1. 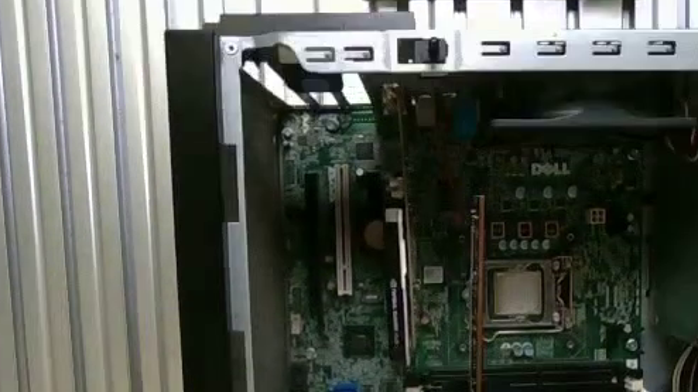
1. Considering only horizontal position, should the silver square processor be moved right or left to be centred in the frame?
Left.
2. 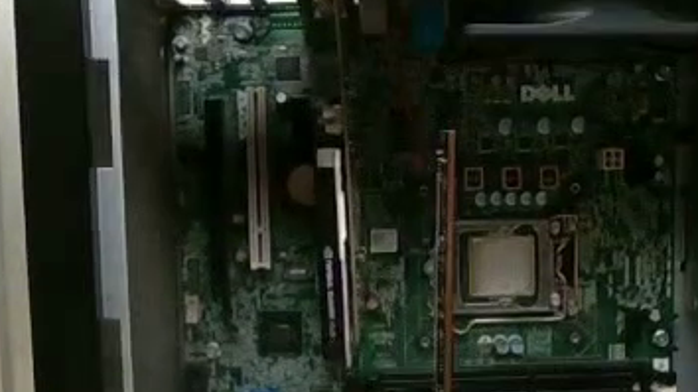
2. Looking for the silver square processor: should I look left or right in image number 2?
Right.
